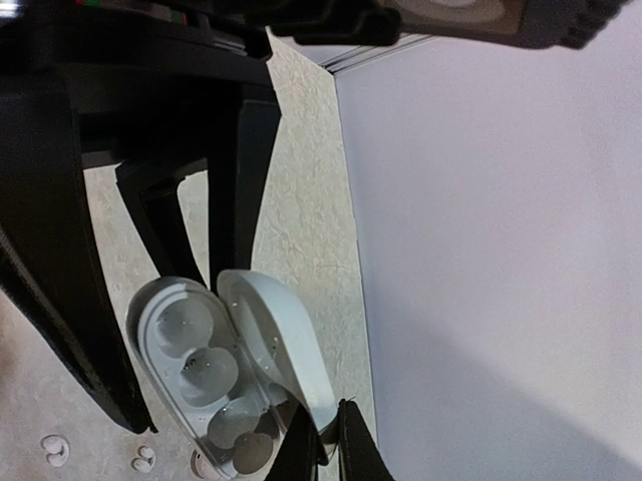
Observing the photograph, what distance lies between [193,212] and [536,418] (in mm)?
671

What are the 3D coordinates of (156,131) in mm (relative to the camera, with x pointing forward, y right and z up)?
(97, -53, 34)

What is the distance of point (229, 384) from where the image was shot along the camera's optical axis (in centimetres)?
8.1

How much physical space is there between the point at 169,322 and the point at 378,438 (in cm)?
75.2

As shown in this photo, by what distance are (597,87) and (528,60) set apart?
14.4 centimetres

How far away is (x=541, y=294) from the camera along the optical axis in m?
0.51

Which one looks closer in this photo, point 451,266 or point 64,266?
point 64,266

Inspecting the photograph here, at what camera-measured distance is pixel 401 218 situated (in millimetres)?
658

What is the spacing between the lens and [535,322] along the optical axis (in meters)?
0.51

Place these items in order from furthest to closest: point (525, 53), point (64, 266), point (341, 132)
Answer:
point (341, 132), point (525, 53), point (64, 266)

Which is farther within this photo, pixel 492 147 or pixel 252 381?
pixel 492 147

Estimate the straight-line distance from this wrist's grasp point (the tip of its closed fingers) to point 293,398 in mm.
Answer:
17

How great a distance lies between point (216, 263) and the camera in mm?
95

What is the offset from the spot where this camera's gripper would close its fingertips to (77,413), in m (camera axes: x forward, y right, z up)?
(0.127, -0.216, -0.100)

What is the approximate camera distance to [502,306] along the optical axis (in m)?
0.55

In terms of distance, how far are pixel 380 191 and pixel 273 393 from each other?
2.058 ft

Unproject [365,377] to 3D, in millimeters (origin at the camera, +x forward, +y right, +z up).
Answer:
(641, 86, -275)

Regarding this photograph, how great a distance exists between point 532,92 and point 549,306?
1.277 ft

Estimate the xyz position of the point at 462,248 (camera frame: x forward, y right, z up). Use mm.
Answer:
(592, 258, -16)

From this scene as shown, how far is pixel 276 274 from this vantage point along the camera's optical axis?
0.47 metres

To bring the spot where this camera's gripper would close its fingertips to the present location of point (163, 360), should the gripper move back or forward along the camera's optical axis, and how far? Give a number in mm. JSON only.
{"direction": "back", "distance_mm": 25}

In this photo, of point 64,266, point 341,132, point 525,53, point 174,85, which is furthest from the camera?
point 341,132

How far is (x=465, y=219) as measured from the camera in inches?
23.24

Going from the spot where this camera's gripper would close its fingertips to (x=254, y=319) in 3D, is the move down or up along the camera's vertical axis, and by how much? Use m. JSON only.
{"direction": "up", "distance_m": 0.034}

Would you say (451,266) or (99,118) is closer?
(99,118)

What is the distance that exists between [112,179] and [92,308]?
29.7 cm

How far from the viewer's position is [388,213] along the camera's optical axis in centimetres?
67.3
